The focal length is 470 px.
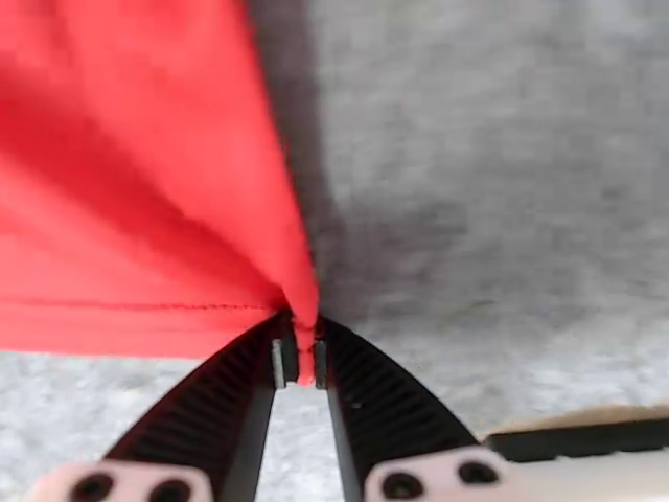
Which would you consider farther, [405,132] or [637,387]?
[637,387]

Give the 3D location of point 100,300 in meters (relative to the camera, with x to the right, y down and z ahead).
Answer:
(-0.062, 0.015, 0.133)

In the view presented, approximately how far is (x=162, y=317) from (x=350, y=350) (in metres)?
0.056

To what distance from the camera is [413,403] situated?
93 millimetres

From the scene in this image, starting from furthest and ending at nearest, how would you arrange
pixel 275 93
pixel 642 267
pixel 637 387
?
pixel 637 387 → pixel 642 267 → pixel 275 93

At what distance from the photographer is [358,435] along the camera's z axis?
0.280 ft

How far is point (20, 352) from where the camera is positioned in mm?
146

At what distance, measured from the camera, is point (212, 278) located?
0.127 meters

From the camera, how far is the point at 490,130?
109mm

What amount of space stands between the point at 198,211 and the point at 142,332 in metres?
0.042

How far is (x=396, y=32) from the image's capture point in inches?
3.94

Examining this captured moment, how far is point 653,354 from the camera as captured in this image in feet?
0.459

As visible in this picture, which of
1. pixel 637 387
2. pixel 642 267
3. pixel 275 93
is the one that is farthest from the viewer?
pixel 637 387

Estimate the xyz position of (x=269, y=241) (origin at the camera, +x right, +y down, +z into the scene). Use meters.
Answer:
(-0.014, -0.001, 0.120)

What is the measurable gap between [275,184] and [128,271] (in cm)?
4.7

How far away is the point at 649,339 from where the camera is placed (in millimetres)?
137

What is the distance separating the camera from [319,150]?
0.112m

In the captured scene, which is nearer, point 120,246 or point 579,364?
point 120,246

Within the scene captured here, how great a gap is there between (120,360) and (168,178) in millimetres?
65

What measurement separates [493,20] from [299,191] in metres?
0.056

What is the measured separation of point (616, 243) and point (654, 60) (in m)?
0.045

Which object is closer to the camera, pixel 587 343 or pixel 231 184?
pixel 231 184

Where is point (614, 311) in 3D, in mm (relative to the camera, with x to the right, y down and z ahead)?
(81, 18, 133)
